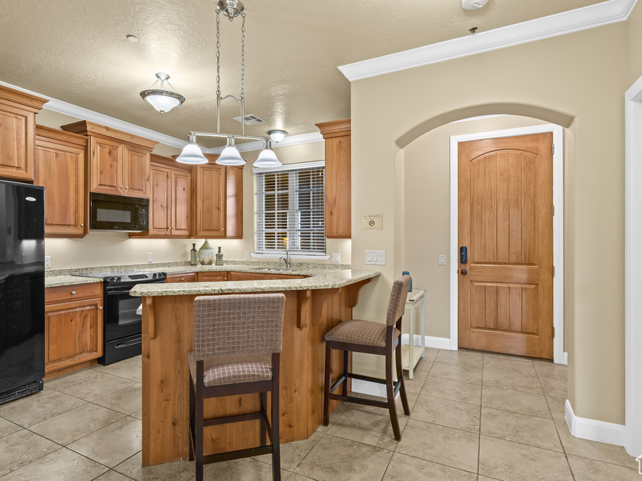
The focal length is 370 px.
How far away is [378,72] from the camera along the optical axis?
9.89ft

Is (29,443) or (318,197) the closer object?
(29,443)

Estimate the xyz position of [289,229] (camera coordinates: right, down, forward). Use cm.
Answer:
(-46, -16, 532)

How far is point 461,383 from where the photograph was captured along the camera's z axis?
3.32 metres

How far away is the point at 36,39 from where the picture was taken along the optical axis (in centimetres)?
256

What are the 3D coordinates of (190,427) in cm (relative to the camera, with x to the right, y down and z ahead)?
(-73, 104, 202)

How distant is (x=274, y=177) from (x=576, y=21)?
385 cm

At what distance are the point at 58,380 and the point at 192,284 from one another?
235cm

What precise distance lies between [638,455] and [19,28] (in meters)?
4.76

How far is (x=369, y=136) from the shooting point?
306 centimetres

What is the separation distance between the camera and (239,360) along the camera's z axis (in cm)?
182

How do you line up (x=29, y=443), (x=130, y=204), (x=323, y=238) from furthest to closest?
(x=323, y=238) → (x=130, y=204) → (x=29, y=443)

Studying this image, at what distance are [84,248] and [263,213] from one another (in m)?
2.39

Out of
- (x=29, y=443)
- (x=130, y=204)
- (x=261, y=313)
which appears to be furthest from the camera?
(x=130, y=204)

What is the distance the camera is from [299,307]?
225cm

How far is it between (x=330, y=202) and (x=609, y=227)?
2210mm

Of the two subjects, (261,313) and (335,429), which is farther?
(335,429)

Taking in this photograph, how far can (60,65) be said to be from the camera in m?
2.95

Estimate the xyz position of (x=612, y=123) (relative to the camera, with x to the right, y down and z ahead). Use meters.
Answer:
(1.79, -0.72, 2.34)

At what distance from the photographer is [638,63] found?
7.05 feet

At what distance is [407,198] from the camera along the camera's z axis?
14.9 ft

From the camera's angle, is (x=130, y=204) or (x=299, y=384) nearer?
(x=299, y=384)

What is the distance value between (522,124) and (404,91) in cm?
186
